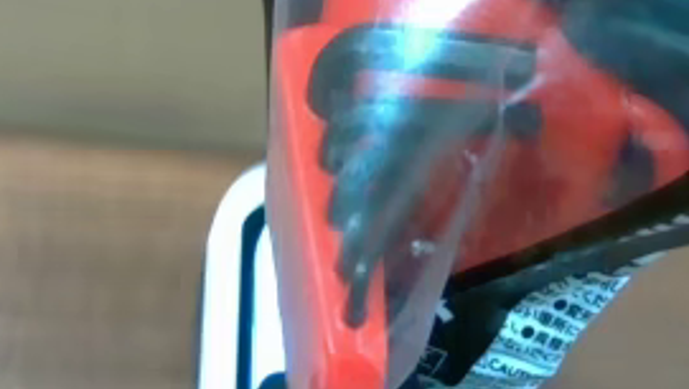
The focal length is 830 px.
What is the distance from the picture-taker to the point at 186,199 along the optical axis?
0.346 meters

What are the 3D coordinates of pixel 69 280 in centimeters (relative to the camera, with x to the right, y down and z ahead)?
(-10.3, 3.2, 31.4)

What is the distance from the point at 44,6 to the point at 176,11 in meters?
0.047

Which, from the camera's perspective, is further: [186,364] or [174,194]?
[174,194]

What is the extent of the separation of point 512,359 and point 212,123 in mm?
255

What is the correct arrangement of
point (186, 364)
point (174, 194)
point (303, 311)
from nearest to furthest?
1. point (303, 311)
2. point (186, 364)
3. point (174, 194)

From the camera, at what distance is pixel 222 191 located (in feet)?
1.158

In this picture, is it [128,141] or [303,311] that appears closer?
[303,311]

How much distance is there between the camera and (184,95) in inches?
13.35

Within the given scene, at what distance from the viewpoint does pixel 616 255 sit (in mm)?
110

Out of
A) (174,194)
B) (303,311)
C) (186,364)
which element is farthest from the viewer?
(174,194)

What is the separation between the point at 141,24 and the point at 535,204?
0.229 metres

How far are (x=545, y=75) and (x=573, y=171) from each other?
0.52 inches

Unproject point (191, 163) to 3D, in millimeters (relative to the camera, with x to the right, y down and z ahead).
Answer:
(-66, -14, 357)

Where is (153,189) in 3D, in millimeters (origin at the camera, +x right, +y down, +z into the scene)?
(-79, -3, 344)

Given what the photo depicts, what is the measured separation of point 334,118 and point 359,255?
17mm

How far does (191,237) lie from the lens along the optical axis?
337mm

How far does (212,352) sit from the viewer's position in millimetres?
236

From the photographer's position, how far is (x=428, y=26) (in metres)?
0.100

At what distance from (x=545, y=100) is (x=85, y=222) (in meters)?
0.258

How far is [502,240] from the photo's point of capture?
0.359 feet

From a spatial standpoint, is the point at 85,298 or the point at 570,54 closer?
the point at 570,54

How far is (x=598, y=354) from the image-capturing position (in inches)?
13.99
